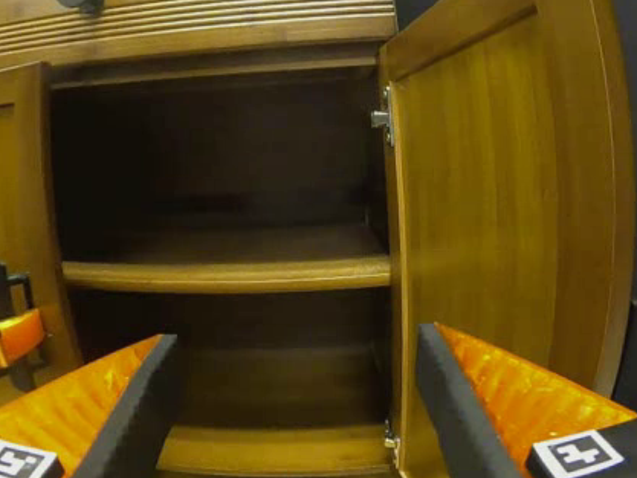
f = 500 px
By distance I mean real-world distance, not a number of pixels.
The Euclidean distance from the spot at (107, 449) to the spot at (500, 388) measures 85 millimetres.
The distance separating the spot at (524, 455) and the spot at (72, 22) is roughly 268 millimetres.
Between the spot at (478, 460) and the spot at (500, 388), the one that lies farther from the camera is the spot at (500, 388).
The estimated depth of the spot at (107, 449) from the camera is 83 millimetres.
The spot at (31, 417) appears at a camera distance of 89 millimetres.
Of the spot at (72, 22) and the spot at (104, 461), the one farther from the camera is the spot at (72, 22).
